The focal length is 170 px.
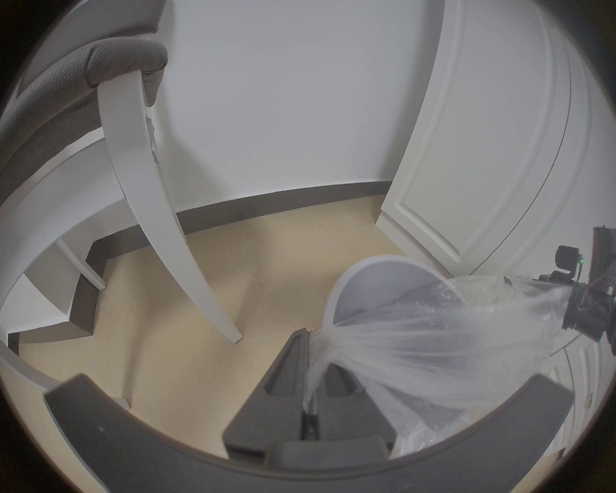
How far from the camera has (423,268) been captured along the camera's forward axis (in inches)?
8.15

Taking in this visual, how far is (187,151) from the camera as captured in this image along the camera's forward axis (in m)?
0.347

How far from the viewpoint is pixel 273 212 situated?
64.3cm

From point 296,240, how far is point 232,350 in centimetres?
37.6

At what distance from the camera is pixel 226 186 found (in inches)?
18.97

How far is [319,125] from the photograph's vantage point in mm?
475

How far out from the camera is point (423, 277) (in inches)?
8.35

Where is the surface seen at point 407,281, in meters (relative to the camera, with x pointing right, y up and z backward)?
(0.155, -0.054, -0.231)

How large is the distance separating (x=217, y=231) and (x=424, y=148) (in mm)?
734

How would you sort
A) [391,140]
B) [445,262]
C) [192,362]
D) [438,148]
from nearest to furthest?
[192,362] → [438,148] → [445,262] → [391,140]

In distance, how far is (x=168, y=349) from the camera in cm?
26.6

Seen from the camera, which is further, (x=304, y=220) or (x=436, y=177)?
(x=304, y=220)

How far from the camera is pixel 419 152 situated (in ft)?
1.357

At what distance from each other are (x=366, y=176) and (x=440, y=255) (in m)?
0.505

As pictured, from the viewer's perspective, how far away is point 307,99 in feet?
1.295

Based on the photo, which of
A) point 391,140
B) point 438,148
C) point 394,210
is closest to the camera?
point 438,148

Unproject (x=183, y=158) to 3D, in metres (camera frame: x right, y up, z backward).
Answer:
(-0.340, 0.244, -0.354)

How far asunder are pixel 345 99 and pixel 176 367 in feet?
2.885

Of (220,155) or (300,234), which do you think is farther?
(300,234)

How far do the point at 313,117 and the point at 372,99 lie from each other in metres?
0.268

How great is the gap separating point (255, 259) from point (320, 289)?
212 mm

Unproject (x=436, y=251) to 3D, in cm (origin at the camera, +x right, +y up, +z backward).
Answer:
(42.1, -1.4, -45.8)

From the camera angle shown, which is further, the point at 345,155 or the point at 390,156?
the point at 390,156
